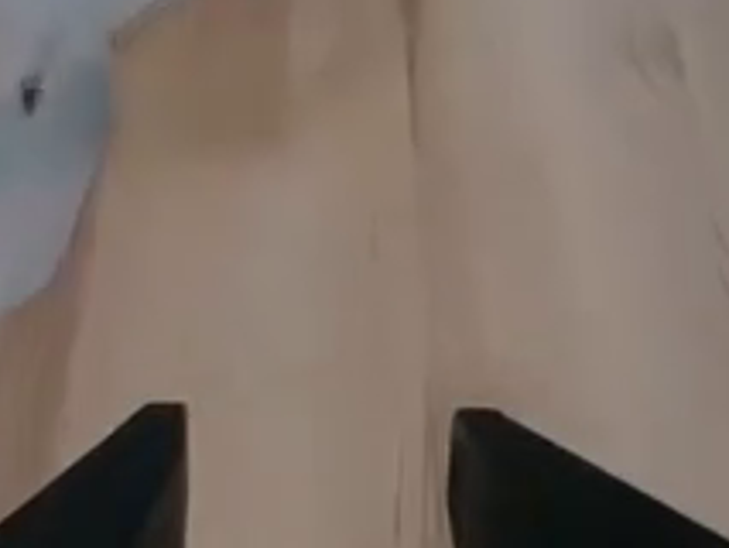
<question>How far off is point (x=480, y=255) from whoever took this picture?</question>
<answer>13.4 inches</answer>
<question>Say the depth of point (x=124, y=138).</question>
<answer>15.6 inches</answer>
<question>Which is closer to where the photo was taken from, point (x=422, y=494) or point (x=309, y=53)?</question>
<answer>Point (x=422, y=494)</answer>
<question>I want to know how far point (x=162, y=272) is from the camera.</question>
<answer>13.8 inches</answer>
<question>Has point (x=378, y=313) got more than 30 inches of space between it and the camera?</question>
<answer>No</answer>
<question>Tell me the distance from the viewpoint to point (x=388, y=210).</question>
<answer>14.0 inches</answer>
